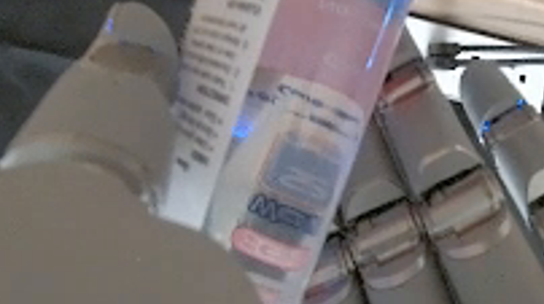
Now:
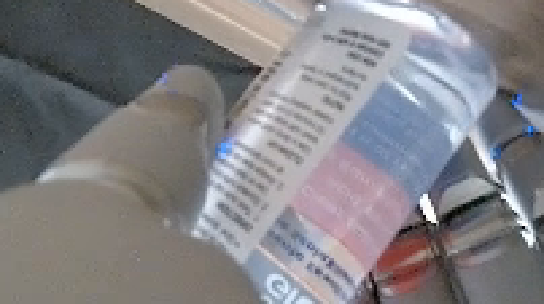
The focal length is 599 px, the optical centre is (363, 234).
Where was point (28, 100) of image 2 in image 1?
[3, 80]
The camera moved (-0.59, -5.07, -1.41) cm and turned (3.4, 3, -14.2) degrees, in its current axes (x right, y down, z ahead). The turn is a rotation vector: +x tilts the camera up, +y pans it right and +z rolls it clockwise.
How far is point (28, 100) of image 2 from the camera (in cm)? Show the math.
Match in image 1: (3, 80)
Lens distortion: small, but non-square pixels can throw off triangulation
Estimated depth ≈ 43.1 cm
